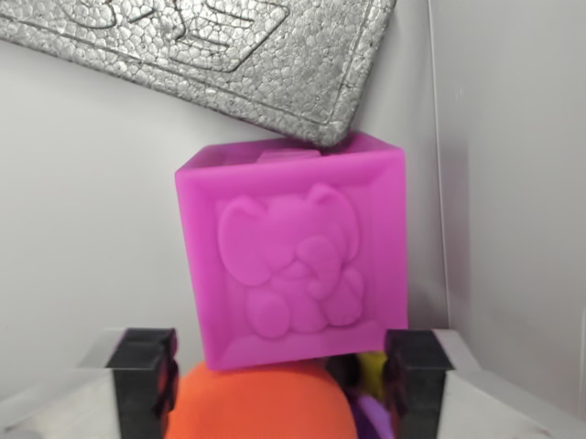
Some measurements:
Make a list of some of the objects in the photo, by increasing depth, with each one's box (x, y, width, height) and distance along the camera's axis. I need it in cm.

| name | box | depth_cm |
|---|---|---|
| pink elephant block | [176, 134, 231, 235] | 11.6 |
| orange ball | [166, 362, 191, 77] | 11.9 |
| purple plastic object | [354, 395, 41, 44] | 13.8 |
| yellow object | [357, 351, 29, 52] | 15.7 |

